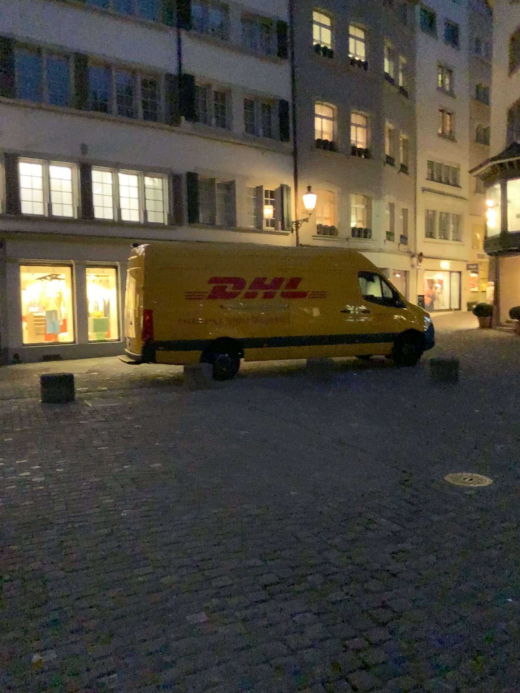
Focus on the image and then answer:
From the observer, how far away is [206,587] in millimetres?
2691

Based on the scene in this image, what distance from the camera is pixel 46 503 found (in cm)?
393

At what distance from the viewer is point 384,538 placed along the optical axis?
10.4 feet

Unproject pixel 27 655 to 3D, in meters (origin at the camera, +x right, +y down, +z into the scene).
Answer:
(-0.90, 1.22, 2.22)

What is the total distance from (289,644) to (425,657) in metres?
0.51

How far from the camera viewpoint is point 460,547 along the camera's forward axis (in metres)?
3.04

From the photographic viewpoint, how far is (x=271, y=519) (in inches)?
138

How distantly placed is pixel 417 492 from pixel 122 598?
2135 millimetres

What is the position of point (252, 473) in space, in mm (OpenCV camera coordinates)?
(-55, 1059, 4504)

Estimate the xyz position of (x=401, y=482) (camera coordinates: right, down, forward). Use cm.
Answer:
(103, 104, 415)

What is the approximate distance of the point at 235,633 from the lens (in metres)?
2.32

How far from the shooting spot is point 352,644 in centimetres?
223

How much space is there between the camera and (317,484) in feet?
13.7

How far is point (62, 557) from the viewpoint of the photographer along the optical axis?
3080mm

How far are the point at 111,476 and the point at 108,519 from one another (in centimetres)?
92
